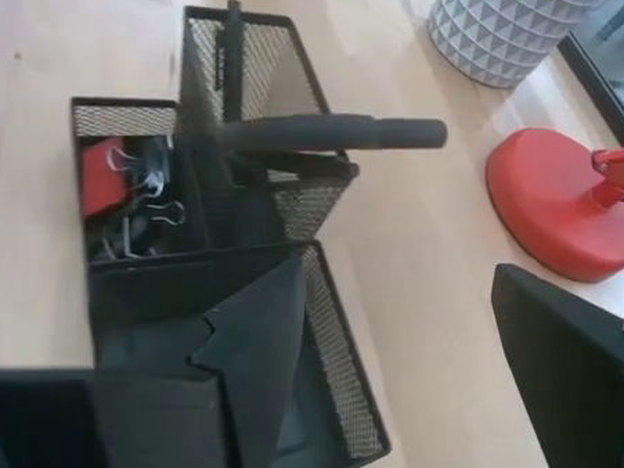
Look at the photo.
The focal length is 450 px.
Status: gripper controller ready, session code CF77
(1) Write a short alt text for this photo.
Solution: A black mesh desk organizer holding pens and binder clips on a pale wooden surface.
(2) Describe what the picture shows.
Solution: A close view from above shows a mesh organizer with pens and clips on a light wooden surface, with a round-based object and a patterned pot nearby and dark gripper fingers in the foreground.
(3) Work out how far left or right the black pen at <331, 135> is from the claw.
Solution: 1.9cm to the left
(4) How much up-down offset separates the black pen at <331, 135> from the TCP's approach line in the tool frame?
Solution: 3.2cm up
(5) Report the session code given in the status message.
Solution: The session code is CF77.
(6) The gripper needs to line up with the red block at <100, 177>; what side-to-side move does that take?
Solution: 14.6cm to the left
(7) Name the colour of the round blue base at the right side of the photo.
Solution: Red
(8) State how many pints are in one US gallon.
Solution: Eight pints
(9) How deep is the red block at <100, 177> relative to the fingertips, in the gripper's pointing direction?
Solution: 12.7cm
